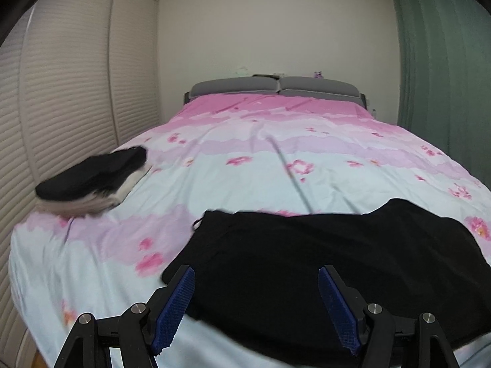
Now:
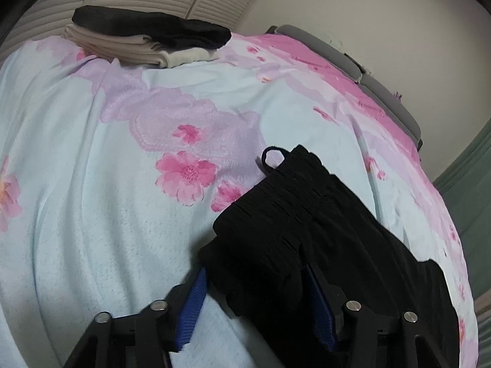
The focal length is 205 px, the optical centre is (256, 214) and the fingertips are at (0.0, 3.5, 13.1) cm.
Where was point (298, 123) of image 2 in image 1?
[216, 186]
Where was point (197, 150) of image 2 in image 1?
[151, 250]
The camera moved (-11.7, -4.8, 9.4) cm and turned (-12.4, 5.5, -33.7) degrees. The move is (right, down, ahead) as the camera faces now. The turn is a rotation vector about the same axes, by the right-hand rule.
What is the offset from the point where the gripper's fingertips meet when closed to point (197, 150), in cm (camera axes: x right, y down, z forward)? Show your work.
Same point in image 1: (151, 250)
Lens distortion: too large to triangulate
Depth ≈ 15.6 cm
Right of the camera ≈ -4.8 cm
Down from the camera ≈ -5.2 cm
Offset = (right, down, depth) − fingertips = (-4.8, -5.2, 15.6) − (0.0, 3.5, 13.1) = (-4.8, -8.7, 2.5) cm
Between the fingers? no
